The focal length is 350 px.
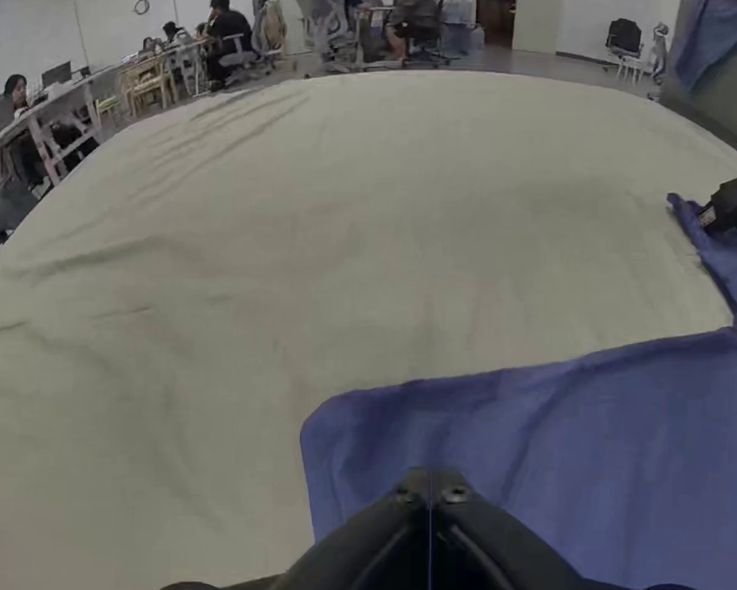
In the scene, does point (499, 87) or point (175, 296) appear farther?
point (499, 87)

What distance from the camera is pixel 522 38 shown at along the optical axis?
5035mm

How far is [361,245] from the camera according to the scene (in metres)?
0.319

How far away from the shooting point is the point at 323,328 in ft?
0.836

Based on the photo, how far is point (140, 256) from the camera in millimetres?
356

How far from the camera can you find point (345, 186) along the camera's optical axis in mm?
403

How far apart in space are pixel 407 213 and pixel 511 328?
0.553 feet

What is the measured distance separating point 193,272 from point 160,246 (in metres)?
0.089

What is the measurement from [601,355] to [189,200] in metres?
0.497

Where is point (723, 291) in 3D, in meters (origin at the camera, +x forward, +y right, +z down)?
(0.230, 0.360, -0.010)

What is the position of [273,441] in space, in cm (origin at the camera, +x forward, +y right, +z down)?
(19.7, -6.0, 8.7)

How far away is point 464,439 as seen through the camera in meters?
0.183

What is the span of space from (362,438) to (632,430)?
170 mm

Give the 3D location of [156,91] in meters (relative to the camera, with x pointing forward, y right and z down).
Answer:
(3.815, -3.042, -2.795)

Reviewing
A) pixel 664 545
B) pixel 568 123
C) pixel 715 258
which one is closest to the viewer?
pixel 664 545

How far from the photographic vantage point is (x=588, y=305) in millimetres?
241

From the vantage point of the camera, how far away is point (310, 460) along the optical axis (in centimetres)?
18.2

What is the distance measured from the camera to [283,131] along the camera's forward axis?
583mm

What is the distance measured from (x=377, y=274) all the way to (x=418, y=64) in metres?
4.253

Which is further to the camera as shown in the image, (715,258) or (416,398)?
(715,258)

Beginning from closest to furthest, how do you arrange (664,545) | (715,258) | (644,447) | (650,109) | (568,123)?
1. (664,545)
2. (644,447)
3. (715,258)
4. (568,123)
5. (650,109)

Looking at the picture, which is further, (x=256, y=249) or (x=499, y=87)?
(x=499, y=87)

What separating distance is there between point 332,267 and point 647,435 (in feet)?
0.895
